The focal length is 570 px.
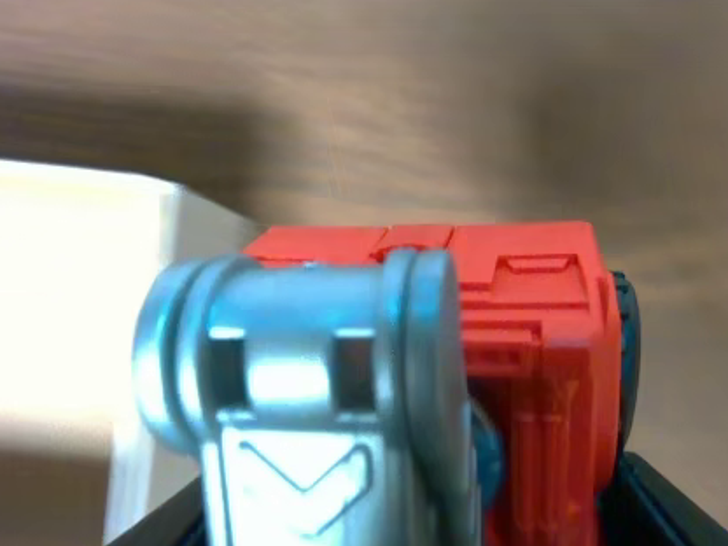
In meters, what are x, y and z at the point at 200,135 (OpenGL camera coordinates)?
(-0.089, 0.076, -0.330)

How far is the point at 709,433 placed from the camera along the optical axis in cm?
28.8

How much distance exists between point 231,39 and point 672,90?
250 millimetres

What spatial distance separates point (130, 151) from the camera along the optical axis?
0.334m

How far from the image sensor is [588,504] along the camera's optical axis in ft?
0.238

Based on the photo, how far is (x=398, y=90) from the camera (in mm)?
319

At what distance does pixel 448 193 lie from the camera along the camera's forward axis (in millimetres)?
313

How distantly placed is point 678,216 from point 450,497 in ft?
0.968

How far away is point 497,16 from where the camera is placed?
316 mm

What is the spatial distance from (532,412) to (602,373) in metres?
0.011

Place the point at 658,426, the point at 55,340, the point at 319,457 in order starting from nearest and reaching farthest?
the point at 319,457 < the point at 658,426 < the point at 55,340

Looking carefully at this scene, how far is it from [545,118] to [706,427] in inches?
7.62

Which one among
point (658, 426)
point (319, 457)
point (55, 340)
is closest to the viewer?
point (319, 457)

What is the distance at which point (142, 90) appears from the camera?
335 mm

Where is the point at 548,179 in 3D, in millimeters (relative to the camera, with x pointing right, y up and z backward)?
(103, 52, -307)

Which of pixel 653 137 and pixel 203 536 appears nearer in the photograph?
pixel 203 536

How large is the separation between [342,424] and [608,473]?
1.74 inches

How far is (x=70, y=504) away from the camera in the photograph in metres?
0.324

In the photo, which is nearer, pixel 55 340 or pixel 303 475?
pixel 303 475

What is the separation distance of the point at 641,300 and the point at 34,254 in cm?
33.5

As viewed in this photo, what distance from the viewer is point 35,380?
33.1 cm

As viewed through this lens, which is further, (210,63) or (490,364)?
(210,63)

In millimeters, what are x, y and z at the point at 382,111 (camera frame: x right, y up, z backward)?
(11, 90, -320)
